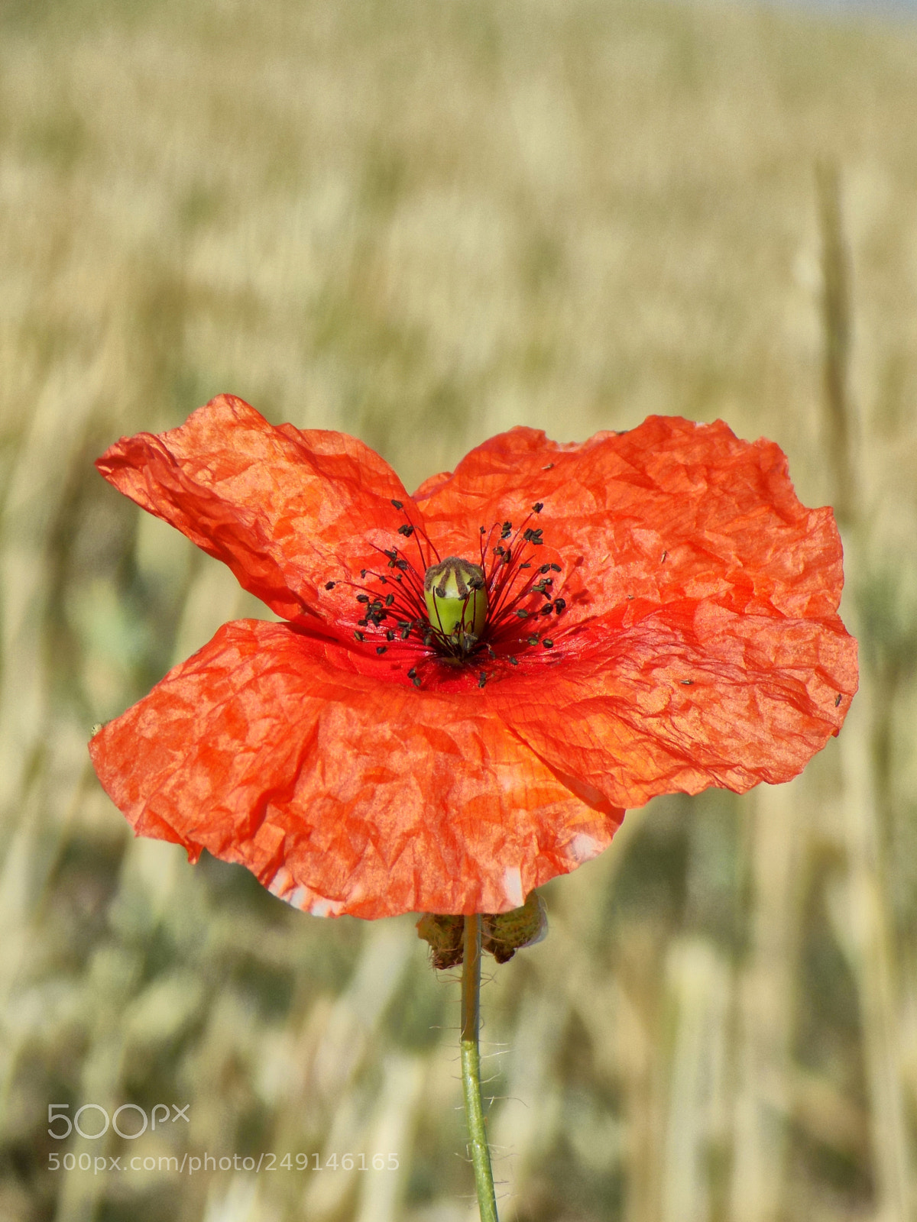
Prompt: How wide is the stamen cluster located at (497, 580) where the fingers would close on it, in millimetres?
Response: 23 mm.

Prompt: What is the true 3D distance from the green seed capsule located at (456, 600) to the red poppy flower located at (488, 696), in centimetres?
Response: 1.2 cm.

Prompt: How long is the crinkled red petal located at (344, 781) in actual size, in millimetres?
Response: 42 mm.

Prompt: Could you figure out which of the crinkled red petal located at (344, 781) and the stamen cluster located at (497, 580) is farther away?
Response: The stamen cluster.

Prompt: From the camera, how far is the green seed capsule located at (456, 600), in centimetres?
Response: 17.3 cm.

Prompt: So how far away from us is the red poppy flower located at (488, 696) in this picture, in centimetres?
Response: 16.4 cm.

